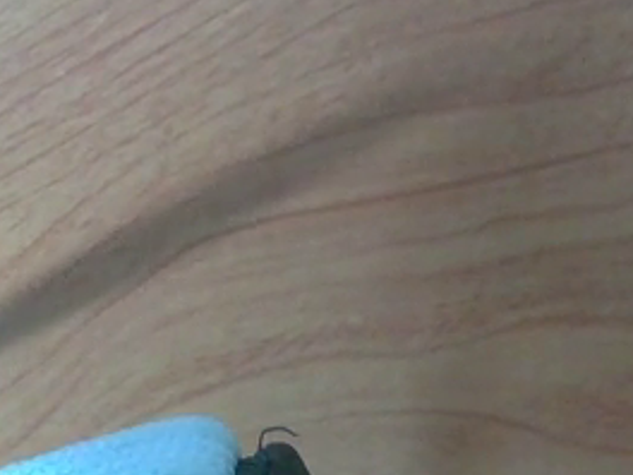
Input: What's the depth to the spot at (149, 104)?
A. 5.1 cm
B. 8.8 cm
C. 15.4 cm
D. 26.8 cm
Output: C
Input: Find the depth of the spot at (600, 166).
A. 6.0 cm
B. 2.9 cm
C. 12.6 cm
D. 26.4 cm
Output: C
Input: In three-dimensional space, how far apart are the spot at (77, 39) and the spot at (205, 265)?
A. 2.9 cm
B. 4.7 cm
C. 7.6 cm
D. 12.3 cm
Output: B
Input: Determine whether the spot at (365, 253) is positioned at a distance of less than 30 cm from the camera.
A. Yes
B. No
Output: A
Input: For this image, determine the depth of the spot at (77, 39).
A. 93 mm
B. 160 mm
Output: B
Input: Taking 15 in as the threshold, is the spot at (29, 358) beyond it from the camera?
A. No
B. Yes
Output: A
